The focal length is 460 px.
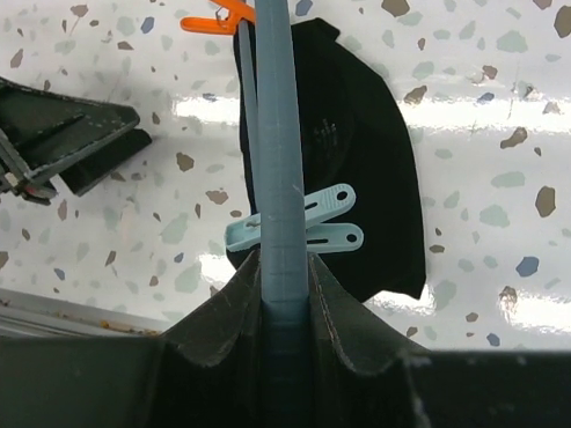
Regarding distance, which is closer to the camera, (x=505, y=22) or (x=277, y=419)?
(x=277, y=419)

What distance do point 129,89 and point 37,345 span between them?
416 millimetres

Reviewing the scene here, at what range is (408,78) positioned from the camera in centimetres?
33.0

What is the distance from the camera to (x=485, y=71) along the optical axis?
31.2cm

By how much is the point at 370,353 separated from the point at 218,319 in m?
0.03

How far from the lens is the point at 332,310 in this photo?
95 millimetres

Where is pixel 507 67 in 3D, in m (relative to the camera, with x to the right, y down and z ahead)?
(0.152, -0.100, 0.307)

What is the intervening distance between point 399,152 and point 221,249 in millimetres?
166

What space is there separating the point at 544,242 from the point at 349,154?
0.15m

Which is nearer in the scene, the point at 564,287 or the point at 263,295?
the point at 263,295

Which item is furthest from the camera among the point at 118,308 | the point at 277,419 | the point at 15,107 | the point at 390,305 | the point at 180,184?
the point at 118,308

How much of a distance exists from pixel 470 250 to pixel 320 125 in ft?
0.47

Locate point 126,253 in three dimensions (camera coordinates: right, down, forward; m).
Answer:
(-0.146, 0.037, 0.422)

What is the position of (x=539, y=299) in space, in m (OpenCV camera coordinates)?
(0.173, 0.058, 0.307)

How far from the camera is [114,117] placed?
31.2 cm

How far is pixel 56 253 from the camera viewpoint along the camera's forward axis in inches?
17.76

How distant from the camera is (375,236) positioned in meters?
0.34

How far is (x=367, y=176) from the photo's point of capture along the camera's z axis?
13.22 inches

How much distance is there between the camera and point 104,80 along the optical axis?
1.384 ft

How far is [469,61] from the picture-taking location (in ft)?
1.03

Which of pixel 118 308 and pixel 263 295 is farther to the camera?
pixel 118 308

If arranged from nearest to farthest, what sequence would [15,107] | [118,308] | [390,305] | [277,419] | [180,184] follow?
1. [277,419]
2. [15,107]
3. [390,305]
4. [180,184]
5. [118,308]

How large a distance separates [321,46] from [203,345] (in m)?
0.31
